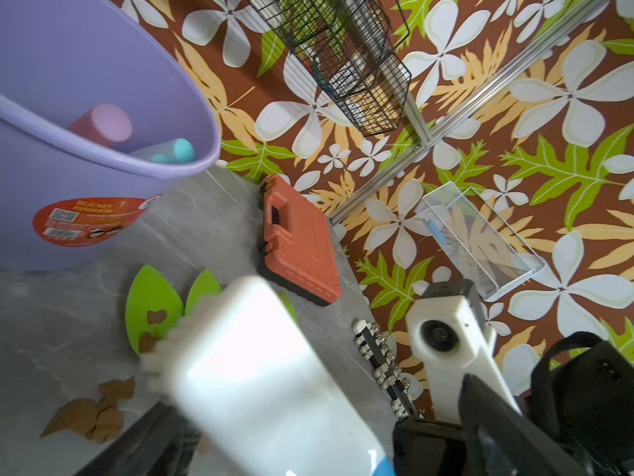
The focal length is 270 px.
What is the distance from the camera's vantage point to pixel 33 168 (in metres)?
0.178

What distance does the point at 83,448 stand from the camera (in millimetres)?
228

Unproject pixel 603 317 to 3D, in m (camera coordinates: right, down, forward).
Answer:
(0.596, 0.155, 0.544)

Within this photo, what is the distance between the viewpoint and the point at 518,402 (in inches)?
7.96

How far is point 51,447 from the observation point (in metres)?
0.217

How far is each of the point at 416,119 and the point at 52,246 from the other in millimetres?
752

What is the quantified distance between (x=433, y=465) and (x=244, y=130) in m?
0.601

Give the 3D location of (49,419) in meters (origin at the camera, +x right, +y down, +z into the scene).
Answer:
(-0.209, 0.133, 0.224)

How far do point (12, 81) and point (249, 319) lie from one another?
0.365m

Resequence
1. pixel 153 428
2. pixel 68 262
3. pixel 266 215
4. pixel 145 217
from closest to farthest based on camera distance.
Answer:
pixel 153 428 → pixel 68 262 → pixel 145 217 → pixel 266 215

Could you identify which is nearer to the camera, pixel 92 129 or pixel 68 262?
pixel 92 129

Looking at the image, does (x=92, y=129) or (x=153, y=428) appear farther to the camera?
(x=92, y=129)

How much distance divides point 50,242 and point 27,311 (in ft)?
0.216

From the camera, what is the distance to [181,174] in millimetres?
220

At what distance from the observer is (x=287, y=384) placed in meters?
0.076

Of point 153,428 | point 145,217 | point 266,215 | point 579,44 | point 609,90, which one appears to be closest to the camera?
point 153,428

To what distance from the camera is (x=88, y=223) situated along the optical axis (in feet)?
0.764

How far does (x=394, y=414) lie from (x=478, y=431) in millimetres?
593

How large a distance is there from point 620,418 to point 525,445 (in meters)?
0.175

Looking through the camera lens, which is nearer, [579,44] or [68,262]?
[68,262]

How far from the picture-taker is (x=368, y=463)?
3.76 inches

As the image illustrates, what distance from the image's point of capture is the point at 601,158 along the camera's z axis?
0.592 m

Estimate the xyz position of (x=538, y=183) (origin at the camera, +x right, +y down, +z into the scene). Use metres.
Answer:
(0.549, -0.125, 0.657)
